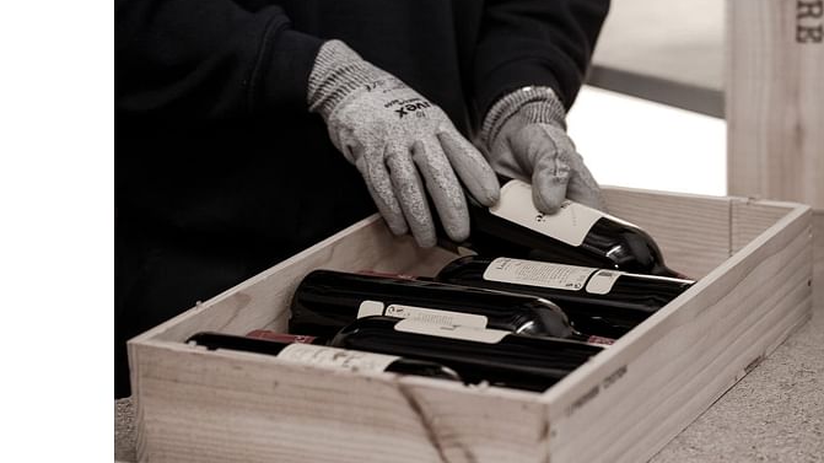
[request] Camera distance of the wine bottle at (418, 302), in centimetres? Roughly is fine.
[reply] 150
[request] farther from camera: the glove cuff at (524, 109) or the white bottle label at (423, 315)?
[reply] glove cuff
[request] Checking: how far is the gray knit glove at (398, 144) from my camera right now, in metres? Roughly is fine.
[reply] 1.68
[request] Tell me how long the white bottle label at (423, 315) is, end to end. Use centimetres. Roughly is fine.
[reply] 10
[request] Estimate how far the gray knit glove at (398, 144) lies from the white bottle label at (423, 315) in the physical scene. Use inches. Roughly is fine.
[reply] 10
